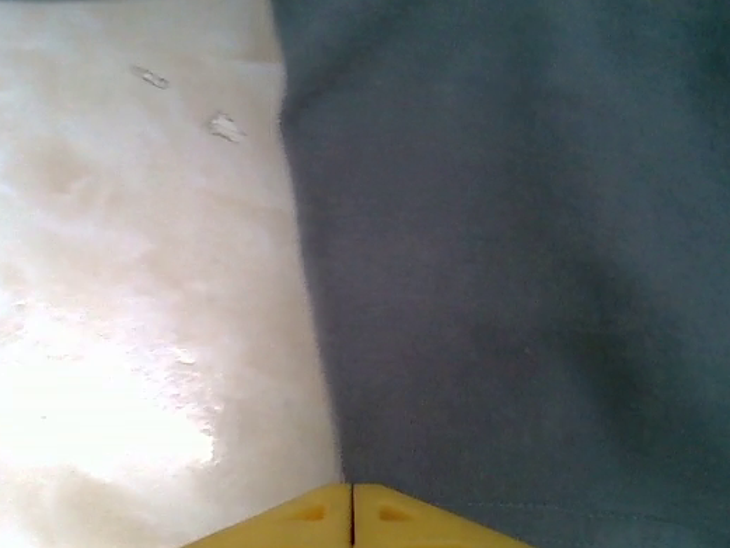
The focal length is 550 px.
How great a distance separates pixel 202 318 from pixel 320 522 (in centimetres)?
4.4

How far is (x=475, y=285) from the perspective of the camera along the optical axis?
10.6 cm

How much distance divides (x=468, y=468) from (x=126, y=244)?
7.8 centimetres

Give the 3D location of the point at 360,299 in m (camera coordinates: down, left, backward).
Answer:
(0.005, 0.001, -0.103)

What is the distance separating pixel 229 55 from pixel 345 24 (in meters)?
0.021

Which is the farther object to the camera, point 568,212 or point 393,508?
point 568,212

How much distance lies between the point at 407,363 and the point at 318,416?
20mm

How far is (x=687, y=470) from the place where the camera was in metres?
0.109

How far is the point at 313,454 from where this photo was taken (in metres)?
0.103

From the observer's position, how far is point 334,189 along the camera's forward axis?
101mm

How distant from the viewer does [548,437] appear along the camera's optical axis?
10.8 centimetres

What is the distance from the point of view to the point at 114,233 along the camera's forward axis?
0.325 feet

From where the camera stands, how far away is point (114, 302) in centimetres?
10.0

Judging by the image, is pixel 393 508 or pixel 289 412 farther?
pixel 289 412

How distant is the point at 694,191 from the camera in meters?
0.105

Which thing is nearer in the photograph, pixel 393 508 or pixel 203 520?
pixel 393 508

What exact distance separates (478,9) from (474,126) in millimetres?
20

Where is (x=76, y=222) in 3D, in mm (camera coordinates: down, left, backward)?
(-9, 52, -99)

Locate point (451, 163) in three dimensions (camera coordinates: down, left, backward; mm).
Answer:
(-20, -16, -104)

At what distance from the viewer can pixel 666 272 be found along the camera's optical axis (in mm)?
105

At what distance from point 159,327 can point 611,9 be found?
10.1cm
